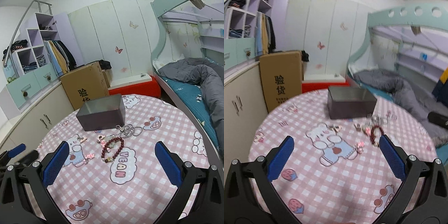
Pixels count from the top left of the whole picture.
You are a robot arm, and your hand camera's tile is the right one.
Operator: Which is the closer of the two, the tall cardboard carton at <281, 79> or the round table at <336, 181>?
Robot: The round table.
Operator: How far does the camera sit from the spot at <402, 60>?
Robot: 173.5 centimeters.
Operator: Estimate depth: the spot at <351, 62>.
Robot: 171.5 centimeters.
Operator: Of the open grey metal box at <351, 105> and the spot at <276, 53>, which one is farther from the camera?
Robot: The spot at <276, 53>.
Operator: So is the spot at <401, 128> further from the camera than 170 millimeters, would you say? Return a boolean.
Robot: True
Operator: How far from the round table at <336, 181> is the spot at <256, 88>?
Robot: 108.9 centimeters.
